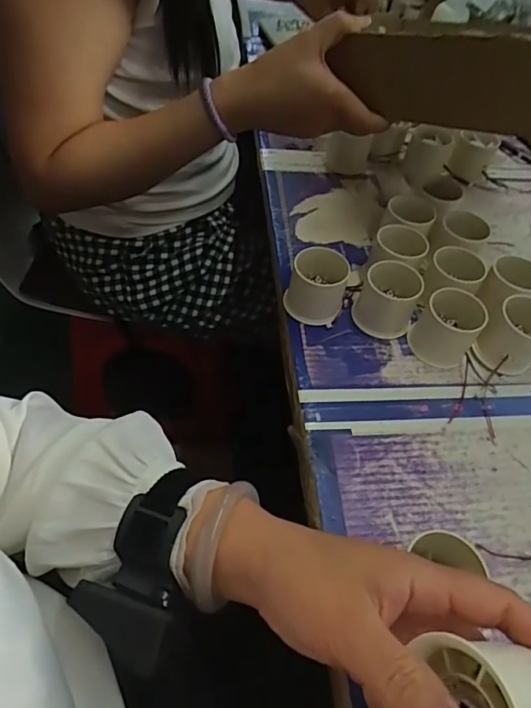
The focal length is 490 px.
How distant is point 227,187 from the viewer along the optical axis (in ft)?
2.371

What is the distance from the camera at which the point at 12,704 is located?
0.647ft

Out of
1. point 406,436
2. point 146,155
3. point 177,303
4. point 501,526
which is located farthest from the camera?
point 177,303

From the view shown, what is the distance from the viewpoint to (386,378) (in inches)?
17.02

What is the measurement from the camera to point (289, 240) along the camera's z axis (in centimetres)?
53.3

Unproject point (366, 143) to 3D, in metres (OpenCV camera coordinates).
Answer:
(0.128, -0.265, 0.620)

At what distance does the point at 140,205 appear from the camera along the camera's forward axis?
636 mm

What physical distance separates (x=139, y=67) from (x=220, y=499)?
1.498 ft

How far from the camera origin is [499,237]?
1.879 feet

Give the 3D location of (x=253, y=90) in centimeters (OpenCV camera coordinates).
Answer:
(-1.1, -23.4, 43.6)

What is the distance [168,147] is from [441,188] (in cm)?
30.3

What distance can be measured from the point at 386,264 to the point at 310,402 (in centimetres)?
14.8

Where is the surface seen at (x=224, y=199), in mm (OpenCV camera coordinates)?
(-60, -227, 720)

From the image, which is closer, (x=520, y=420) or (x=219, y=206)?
(x=520, y=420)

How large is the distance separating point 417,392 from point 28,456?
0.306m

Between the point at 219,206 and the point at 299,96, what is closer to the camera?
the point at 299,96

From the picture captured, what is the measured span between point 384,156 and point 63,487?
561 millimetres

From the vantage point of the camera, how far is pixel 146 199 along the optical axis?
635 millimetres

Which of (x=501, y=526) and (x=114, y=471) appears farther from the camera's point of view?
(x=501, y=526)

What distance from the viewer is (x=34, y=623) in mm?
223

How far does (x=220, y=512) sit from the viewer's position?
26.8 cm

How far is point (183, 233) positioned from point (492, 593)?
1.899 ft

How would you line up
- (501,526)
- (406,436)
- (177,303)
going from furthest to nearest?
(177,303), (406,436), (501,526)
